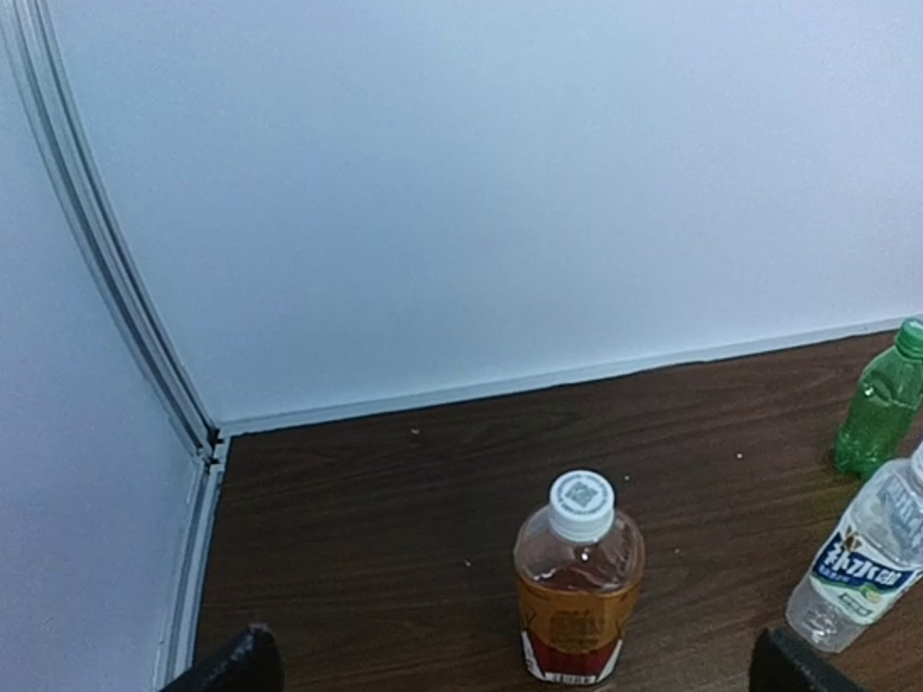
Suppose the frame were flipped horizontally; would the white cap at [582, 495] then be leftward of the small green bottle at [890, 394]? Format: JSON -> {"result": "no"}
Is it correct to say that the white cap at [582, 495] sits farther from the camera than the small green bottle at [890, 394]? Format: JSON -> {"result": "no"}
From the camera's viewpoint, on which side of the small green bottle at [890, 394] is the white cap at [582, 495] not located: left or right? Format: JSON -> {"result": "right"}
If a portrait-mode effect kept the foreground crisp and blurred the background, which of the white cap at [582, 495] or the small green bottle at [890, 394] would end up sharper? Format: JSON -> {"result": "the white cap"}
